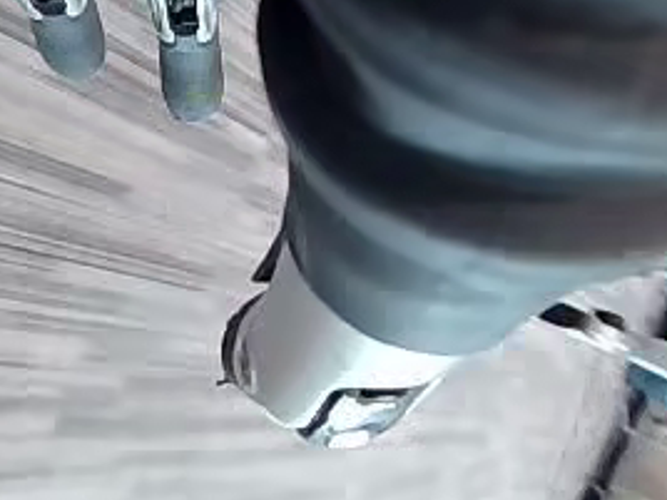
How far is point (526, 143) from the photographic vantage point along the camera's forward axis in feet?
0.237

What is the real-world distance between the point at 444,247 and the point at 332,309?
0.129 feet

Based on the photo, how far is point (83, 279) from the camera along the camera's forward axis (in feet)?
2.939

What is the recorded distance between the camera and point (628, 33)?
0.067 m

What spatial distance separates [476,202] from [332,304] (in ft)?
0.146

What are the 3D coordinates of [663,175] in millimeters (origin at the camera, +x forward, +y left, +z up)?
(80, -33, 8)

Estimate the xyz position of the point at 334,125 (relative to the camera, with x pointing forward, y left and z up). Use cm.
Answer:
(8.0, 0.0, 1.3)

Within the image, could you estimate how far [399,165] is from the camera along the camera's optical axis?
78 mm

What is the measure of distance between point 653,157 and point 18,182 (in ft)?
2.565

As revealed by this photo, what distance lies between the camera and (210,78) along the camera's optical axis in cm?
21.0

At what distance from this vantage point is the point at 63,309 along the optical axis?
0.890 m

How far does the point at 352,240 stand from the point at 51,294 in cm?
84.1

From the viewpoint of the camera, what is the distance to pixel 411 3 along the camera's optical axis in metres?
0.065

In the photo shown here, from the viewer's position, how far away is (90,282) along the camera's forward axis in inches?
35.79

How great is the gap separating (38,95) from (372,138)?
29.32 inches

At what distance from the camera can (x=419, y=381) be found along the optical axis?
149mm

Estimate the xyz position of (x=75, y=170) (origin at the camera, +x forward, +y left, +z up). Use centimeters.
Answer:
(81.8, 28.7, 8.7)
